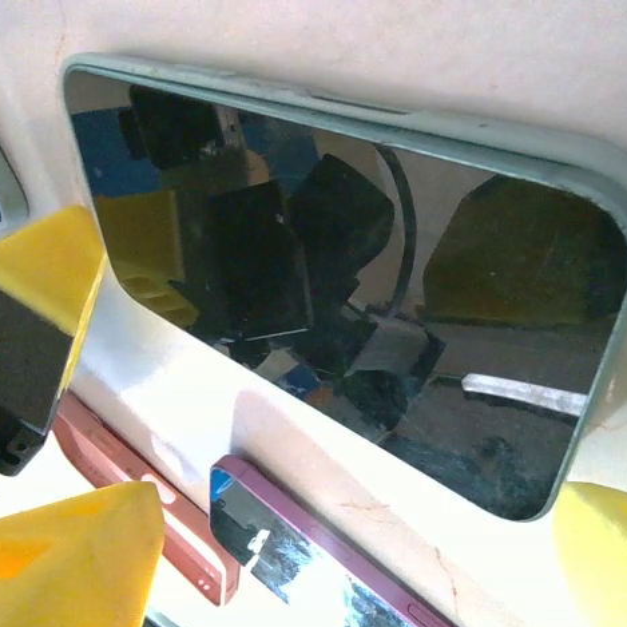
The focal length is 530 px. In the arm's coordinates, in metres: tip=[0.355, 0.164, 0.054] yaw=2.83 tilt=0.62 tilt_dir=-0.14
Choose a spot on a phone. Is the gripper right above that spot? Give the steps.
Phone: at (349, 598)
Where the gripper would land: (429, 426)
Error right in the picture ~ -0.027 m
Error up in the picture ~ -0.104 m
Picture right, in the arm's axes = (cos(yaw), sin(yaw)) = (cos(2.83), sin(2.83)) = (-0.952, 0.307)
Picture up, in the arm's axes = (-sin(yaw), cos(yaw)) = (-0.307, -0.952)
Move = error right * picture right + error up * picture up = -0.027 * (-0.952, 0.307) + (-0.104) * (-0.307, -0.952) = (0.058, 0.091) m
Goal = tip + move = (0.355, 0.164) + (0.058, 0.091) = (0.413, 0.255) m
Length of the move = sqrt(0.058**2 + 0.091**2) = 0.108 m
Lined up (within 0.02 m)? 0.108 >= 0.02, so no
